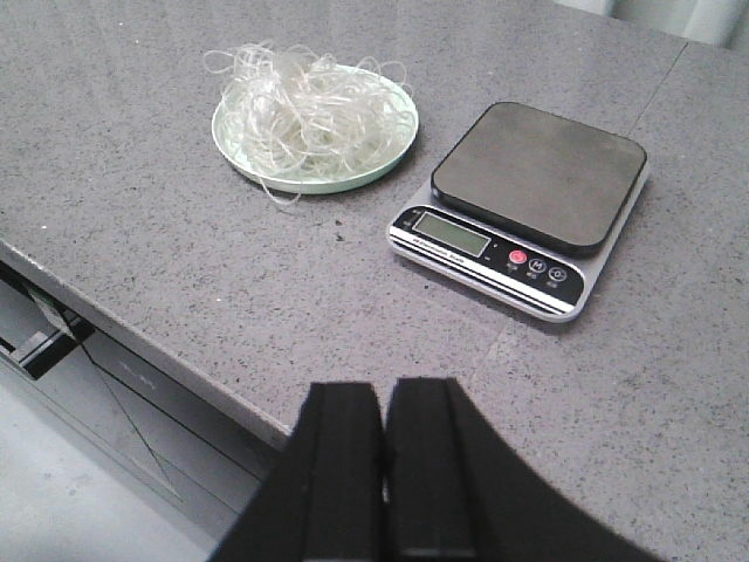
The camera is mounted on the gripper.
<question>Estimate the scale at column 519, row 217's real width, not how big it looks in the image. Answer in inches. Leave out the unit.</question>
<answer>5.6</answer>
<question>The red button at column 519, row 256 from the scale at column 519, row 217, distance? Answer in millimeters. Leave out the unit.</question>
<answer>30</answer>
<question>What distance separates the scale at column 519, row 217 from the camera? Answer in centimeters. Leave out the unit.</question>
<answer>41.4</answer>
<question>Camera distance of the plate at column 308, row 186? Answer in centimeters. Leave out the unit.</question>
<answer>46.3</answer>
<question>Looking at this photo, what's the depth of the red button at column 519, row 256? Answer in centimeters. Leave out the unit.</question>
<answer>40.6</answer>
